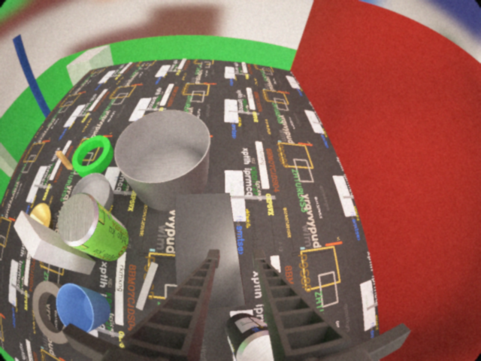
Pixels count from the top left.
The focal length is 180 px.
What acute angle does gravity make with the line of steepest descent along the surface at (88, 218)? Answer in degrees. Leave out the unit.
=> 90
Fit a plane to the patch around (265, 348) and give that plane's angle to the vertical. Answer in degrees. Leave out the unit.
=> 90
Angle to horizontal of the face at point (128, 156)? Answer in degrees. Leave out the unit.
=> 89
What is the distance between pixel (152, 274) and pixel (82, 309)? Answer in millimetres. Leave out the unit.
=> 157
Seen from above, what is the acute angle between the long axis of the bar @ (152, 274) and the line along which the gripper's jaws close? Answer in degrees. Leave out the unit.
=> 75
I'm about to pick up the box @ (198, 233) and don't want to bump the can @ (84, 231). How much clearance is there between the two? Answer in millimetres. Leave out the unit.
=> 107
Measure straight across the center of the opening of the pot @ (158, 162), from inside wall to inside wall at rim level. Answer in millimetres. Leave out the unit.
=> 153
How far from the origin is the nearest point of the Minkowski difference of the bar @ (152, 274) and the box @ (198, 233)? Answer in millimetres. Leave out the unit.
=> 52
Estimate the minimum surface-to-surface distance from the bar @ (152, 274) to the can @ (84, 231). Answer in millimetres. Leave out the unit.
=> 52
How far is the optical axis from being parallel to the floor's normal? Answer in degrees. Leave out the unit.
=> 34
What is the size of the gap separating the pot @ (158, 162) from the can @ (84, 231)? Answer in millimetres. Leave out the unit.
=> 54
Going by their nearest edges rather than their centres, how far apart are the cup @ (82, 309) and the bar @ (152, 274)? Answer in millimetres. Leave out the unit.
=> 51
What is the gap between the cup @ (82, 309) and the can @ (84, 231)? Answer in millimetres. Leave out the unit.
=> 52
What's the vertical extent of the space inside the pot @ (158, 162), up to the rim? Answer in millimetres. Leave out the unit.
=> 92
